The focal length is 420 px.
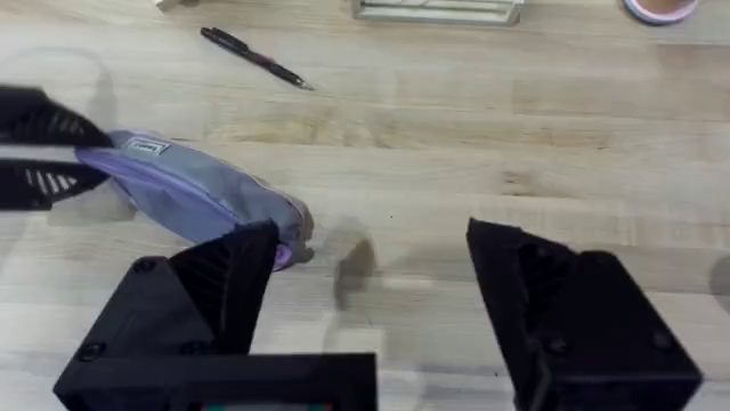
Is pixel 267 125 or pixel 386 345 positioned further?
pixel 267 125

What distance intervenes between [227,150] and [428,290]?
0.260 m

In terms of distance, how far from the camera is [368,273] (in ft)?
1.393

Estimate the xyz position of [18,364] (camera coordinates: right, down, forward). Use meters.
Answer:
(-0.349, 0.164, 0.415)

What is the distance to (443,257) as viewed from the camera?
42.6 cm

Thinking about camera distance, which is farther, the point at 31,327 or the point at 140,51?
the point at 140,51

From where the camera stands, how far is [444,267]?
42.4 cm

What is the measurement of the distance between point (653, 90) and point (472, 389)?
37.1 centimetres

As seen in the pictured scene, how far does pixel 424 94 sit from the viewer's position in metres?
0.459

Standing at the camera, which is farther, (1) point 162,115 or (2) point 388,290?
(1) point 162,115

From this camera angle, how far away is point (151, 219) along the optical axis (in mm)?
440

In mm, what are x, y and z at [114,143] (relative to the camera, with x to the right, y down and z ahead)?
(-225, -50, 367)

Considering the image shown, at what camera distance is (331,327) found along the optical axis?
1.363ft

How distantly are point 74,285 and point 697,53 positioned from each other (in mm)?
712

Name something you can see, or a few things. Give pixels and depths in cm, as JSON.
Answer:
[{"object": "bag", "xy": [195, 187], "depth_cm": 34.2}, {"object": "pen", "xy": [253, 56], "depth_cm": 46.6}]

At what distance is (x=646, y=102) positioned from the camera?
1.482 feet

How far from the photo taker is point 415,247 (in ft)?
1.404

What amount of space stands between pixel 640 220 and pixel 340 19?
389 mm
